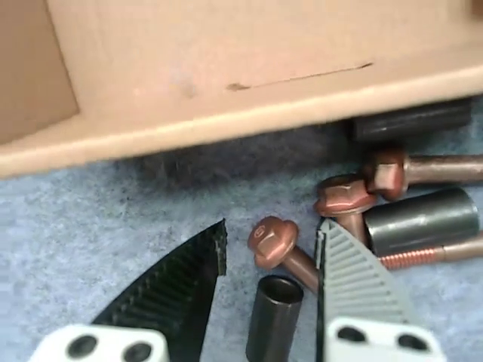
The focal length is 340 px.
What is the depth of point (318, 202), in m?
0.118
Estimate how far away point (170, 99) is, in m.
0.114
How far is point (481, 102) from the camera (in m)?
0.113
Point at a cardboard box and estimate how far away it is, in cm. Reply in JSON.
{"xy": [226, 121], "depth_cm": 6.6}
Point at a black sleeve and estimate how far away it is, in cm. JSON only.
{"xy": [275, 320], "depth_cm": 12.6}
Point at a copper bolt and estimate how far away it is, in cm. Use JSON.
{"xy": [278, 248], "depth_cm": 11.5}
